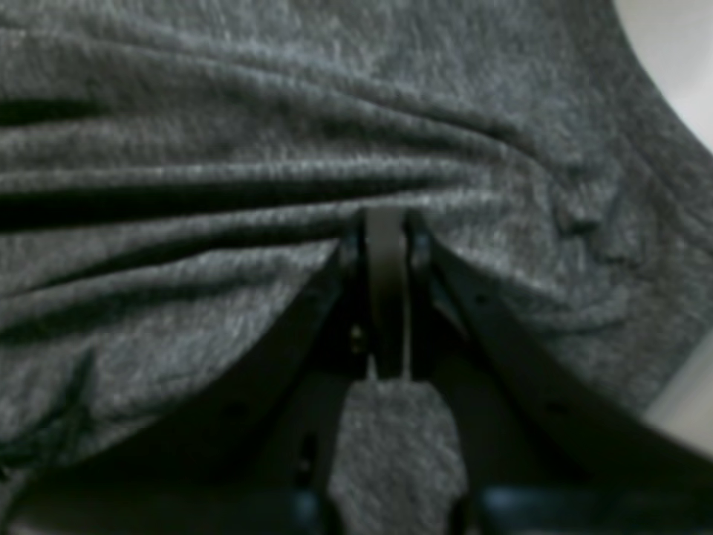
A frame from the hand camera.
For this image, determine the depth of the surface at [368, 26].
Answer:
159 millimetres
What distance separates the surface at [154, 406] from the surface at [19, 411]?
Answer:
39 millimetres
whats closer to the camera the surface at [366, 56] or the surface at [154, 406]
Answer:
the surface at [154, 406]
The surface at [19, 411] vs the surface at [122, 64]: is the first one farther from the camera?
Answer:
no
